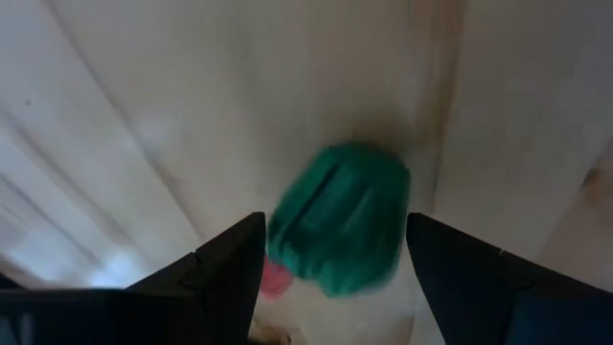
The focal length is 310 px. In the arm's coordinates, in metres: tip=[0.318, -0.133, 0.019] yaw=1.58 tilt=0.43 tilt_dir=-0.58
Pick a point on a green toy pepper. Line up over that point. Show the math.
Green toy pepper: at (337, 230)
Where the gripper would land: (337, 228)
Gap right in the image ≈ 0.000 m
Gap up in the image ≈ -0.001 m
Image right, in the arm's axes = (cos(yaw), sin(yaw)) = (cos(1.58), sin(1.58)) = (-0.009, 1.000)
Image up, in the arm's axes = (-sin(yaw), cos(yaw)) = (-1.000, -0.009)
Move = gap right × image right + gap up × image up = 0.000 × (-0.009, 1.000) + (-0.001) × (-1.000, -0.009) = (0.001, 0.000) m
Target = tip + move = (0.318, -0.133) + (0.001, 0.000) = (0.319, -0.133) m
Distance to move = √(0.001² + 0.000²) = 0.001 m
Lined up to begin with (within 0.02 m)? 0.001 < 0.02, so yes
